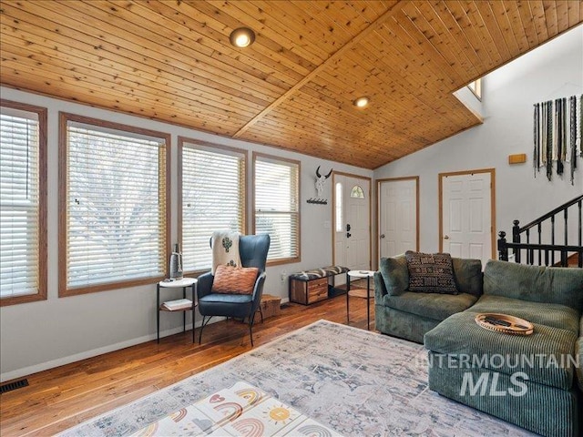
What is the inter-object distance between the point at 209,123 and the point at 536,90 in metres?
4.94

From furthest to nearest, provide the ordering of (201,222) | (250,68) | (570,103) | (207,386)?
(570,103), (201,222), (250,68), (207,386)

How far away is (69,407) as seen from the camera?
217 cm

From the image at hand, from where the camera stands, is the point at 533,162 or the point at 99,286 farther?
the point at 533,162

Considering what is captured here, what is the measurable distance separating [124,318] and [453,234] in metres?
5.27

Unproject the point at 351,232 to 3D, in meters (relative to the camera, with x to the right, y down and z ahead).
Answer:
(1.14, 0.27, 6.19)

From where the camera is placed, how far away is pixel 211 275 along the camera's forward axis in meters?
3.50

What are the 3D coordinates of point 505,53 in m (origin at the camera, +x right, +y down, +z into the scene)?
(2.42, -1.87, 3.69)

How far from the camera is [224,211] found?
414cm

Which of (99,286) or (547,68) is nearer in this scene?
(99,286)

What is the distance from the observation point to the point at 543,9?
10.3 feet

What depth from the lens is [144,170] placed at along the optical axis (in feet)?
11.1

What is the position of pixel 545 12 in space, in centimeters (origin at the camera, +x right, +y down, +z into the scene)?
(249, -203, 320)

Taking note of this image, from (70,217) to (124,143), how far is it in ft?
2.85

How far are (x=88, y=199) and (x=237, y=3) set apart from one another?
6.96 feet

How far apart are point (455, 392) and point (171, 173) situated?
3.23 m

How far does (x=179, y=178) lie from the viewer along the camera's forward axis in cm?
362

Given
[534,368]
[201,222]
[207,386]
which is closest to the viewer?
[534,368]

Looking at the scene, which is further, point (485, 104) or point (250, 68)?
point (485, 104)

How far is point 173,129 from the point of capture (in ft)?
11.7

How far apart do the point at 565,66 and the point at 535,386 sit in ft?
16.5

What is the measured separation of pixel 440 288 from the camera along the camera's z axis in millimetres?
3275

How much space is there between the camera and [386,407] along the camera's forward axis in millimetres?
2109
